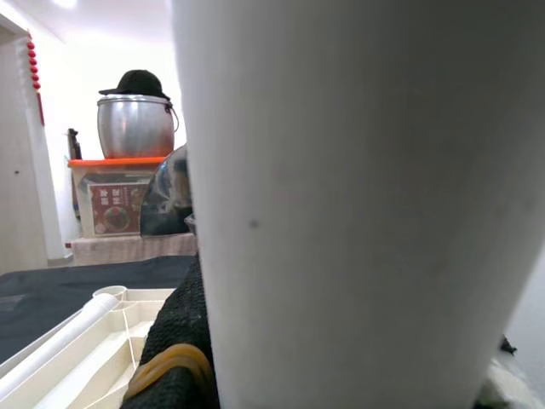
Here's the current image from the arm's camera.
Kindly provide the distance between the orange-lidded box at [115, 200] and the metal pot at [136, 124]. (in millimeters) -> 247mm
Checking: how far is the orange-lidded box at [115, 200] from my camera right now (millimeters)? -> 1071mm
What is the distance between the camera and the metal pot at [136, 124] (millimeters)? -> 1081mm
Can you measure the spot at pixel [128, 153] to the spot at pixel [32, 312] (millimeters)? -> 589mm
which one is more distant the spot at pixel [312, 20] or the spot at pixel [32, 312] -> the spot at pixel [32, 312]
